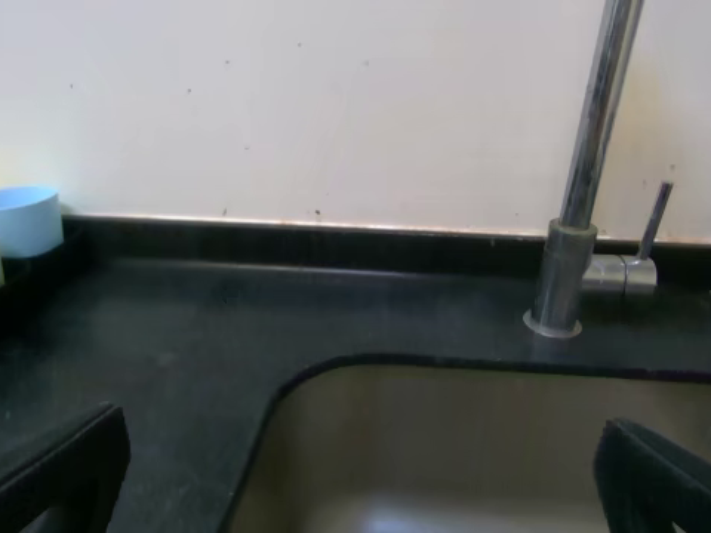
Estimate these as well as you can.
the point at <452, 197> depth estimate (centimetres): 48.4
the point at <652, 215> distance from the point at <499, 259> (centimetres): 14.7
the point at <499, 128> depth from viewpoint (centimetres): 45.1
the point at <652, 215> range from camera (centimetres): 38.4
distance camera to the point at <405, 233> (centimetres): 49.5
